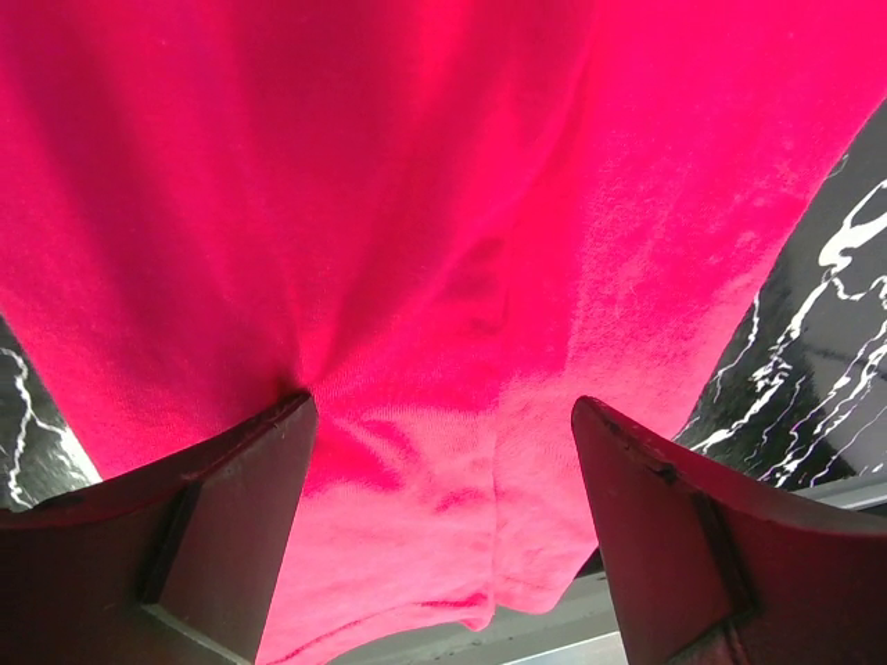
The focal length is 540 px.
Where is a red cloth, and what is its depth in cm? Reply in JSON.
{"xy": [451, 215], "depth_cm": 11.8}
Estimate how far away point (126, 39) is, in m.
0.083
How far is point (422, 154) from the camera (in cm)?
10.8
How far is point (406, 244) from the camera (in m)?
0.120
